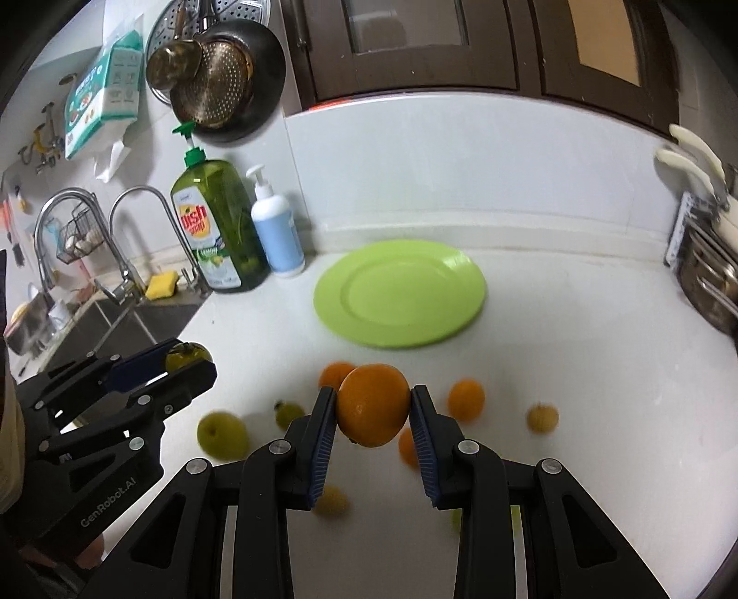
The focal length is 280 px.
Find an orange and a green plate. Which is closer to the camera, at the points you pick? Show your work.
Orange: at (372, 406), depth ≈ 10.5 cm
Green plate: at (390, 294), depth ≈ 37.0 cm
Depths: 10.5 < 37.0
Closer to the camera: orange
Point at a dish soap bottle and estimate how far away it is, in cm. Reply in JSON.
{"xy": [211, 202], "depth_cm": 33.2}
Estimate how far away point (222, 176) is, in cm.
33.2
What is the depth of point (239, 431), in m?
0.214
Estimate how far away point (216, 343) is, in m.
0.354
